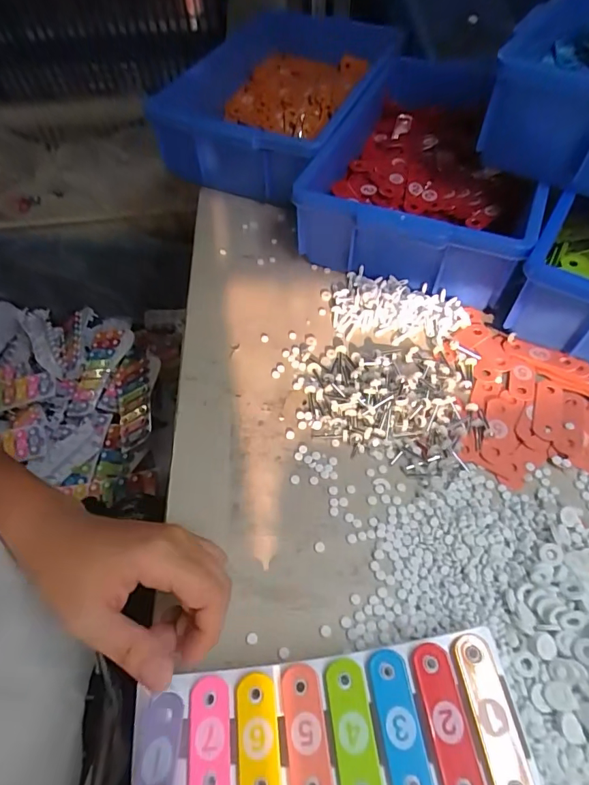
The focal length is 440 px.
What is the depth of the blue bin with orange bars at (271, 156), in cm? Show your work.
Edge pixels: (166, 165), (399, 33)
True span ≈ 36.2 cm
Span in pixels = √((399 - 166)² + (165 - 33)²) = 268 px
Distance from the camera = focal length × true span / span in pixels = 440 × 36.2 / 268 = 59.4 cm
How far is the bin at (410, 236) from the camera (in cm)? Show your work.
Edge pixels: (292, 190), (548, 190)
True span ≈ 31.6 cm
Span in pixels = 548 - 292 = 256 px
Distance from the camera = focal length × true span / span in pixels = 440 × 31.6 / 256 = 54.3 cm
